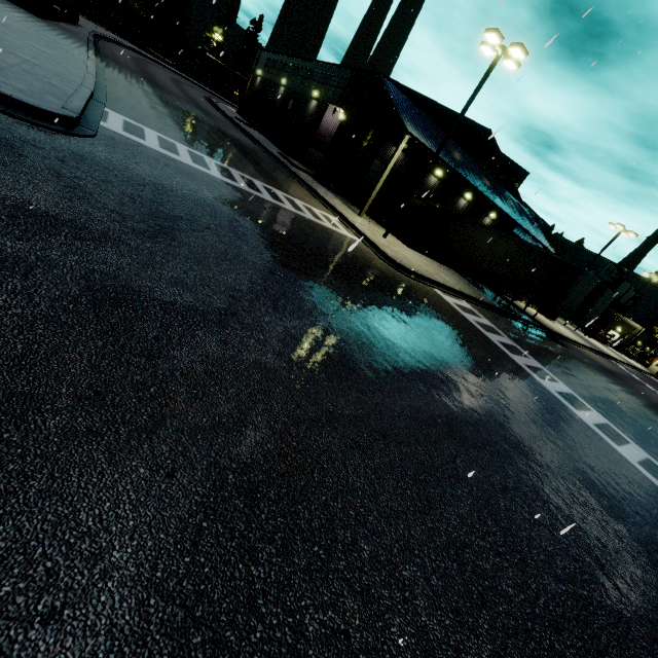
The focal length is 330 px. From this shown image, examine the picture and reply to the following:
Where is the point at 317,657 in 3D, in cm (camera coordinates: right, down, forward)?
(-8, 221, 222)

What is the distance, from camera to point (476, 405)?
23.1 feet

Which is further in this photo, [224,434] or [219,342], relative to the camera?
[219,342]

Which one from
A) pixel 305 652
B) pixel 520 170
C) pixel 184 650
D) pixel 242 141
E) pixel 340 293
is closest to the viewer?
pixel 184 650

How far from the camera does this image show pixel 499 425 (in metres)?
6.82

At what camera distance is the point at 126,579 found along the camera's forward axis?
205 cm

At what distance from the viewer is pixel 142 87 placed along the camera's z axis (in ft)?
65.0

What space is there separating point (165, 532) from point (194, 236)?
5588mm

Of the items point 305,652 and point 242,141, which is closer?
point 305,652

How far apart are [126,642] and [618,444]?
13.3 meters

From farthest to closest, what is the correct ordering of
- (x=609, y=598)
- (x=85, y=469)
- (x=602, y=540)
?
(x=602, y=540) > (x=609, y=598) > (x=85, y=469)

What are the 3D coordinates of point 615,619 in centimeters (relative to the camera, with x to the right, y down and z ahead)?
(346, 351, 397)

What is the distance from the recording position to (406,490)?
154 inches

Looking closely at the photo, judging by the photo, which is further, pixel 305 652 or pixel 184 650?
pixel 305 652

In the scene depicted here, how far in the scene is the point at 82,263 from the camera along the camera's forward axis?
166 inches

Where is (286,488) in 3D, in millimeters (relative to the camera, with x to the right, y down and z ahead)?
(-404, 1515, 3117)

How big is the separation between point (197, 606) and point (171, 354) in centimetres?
241

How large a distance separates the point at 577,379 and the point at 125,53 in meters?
47.8

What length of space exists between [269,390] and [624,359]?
6031 centimetres

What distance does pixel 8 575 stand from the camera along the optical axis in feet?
5.96

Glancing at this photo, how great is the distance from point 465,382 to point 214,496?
6.55m

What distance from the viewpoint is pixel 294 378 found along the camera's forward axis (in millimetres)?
4543

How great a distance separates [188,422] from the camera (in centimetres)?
316
